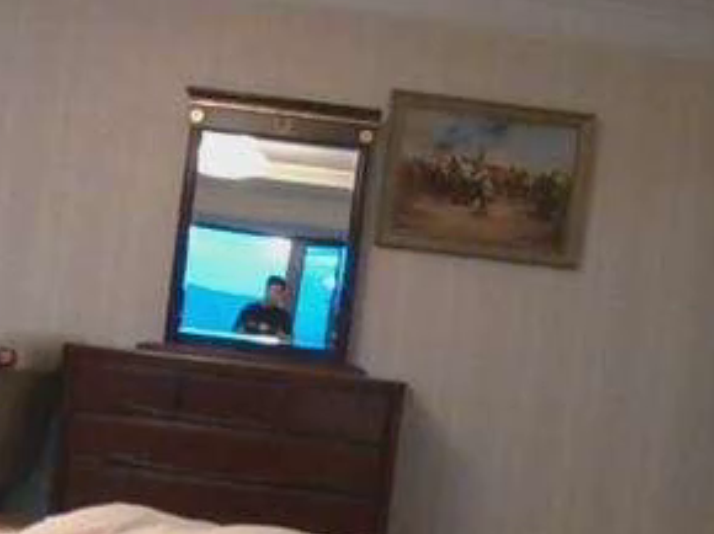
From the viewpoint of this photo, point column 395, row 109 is 150.5 inches away.
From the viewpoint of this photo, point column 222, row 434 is 128.5 inches away.
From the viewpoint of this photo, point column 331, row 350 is 146.7 inches away.
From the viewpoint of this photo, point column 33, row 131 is 152.3 inches away.
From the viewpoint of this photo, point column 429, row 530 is 144.9 inches away.
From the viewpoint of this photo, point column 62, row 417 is 129.9 inches away.
